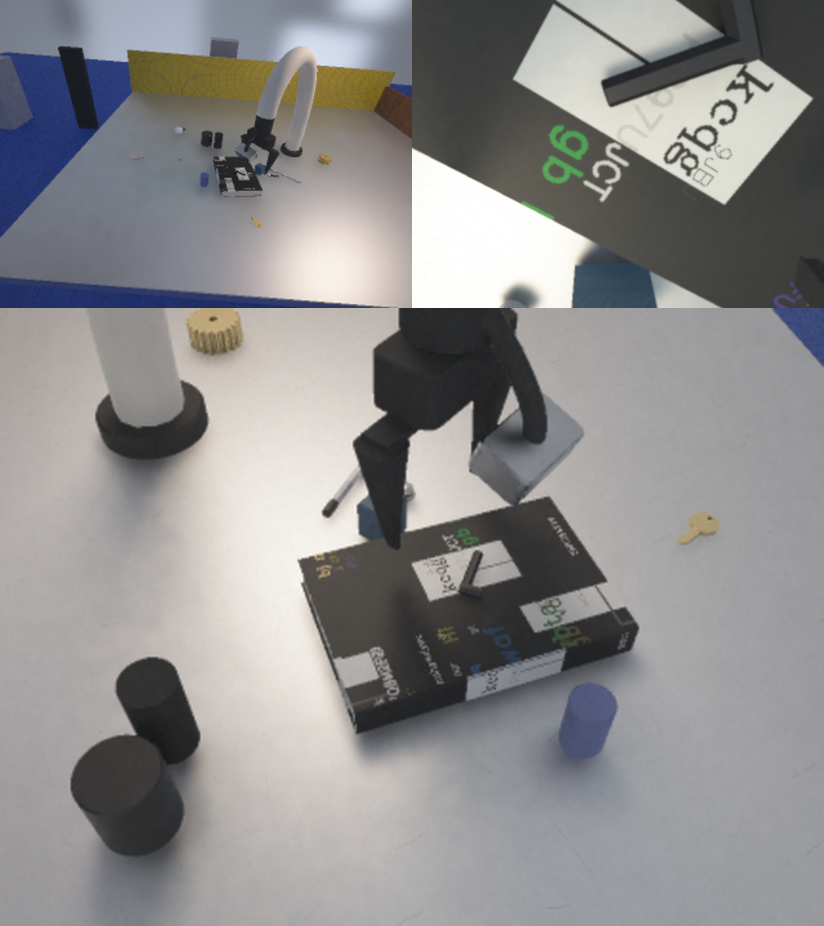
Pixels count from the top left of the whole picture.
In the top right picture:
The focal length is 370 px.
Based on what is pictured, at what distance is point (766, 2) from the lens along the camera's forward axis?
87 mm

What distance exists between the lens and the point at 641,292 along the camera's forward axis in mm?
125

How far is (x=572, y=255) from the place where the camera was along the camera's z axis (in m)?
0.139

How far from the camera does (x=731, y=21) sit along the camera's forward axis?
83 millimetres

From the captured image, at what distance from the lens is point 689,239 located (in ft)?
0.359

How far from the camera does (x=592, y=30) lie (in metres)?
0.087

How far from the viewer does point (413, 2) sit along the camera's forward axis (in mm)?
82

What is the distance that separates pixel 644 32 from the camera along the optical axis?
3.45 inches

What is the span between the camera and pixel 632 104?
3.69 inches
